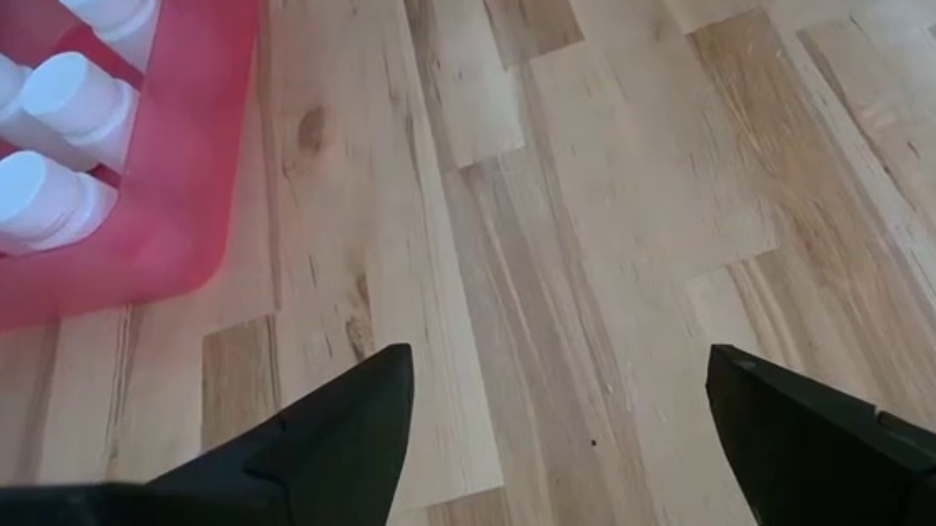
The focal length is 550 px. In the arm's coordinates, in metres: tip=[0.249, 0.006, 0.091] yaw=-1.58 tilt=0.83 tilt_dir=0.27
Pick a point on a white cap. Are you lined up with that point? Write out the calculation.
White cap: at (27, 200)
Where the gripper would land if it went straight down: (624, 437)
Gap right in the picture ≈ -0.226 m
Gap up in the picture ≈ 0.090 m
Picture right, in the arm's axes = (cos(yaw), sin(yaw)) = (cos(-1.58), sin(-1.58)) = (-0.009, -1.000)
Picture up, in the arm's axes = (-sin(yaw), cos(yaw)) = (1.000, -0.009)
Move = gap right · picture right + gap up · picture up = -0.226 · (-0.009, -1.000) + 0.090 · (1.000, -0.009) = (0.092, 0.225) m
New position = tip + move = (0.249, 0.006) + (0.092, 0.225) = (0.341, 0.231) m
Length of the move = √(0.092² + 0.225²) = 0.243 m
Lined up (within 0.02 m)? 0.243 ≥ 0.02, so no
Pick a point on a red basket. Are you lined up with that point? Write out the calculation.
Red basket: at (150, 254)
Where the gripper would land if it went straight down: (624, 437)
Gap right in the picture ≈ -0.197 m
Gap up in the picture ≈ 0.079 m
Picture right, in the arm's axes = (cos(yaw), sin(yaw)) = (cos(-1.58), sin(-1.58)) = (-0.009, -1.000)
Picture up, in the arm's axes = (-sin(yaw), cos(yaw)) = (1.000, -0.009)
Move = gap right · picture right + gap up · picture up = -0.197 · (-0.009, -1.000) + 0.079 · (1.000, -0.009) = (0.081, 0.196) m
New position = tip + move = (0.249, 0.006) + (0.081, 0.196) = (0.330, 0.202) m
Length of the move = √(0.081² + 0.196²) = 0.212 m
Lined up (within 0.02 m)? 0.212 ≥ 0.02, so no
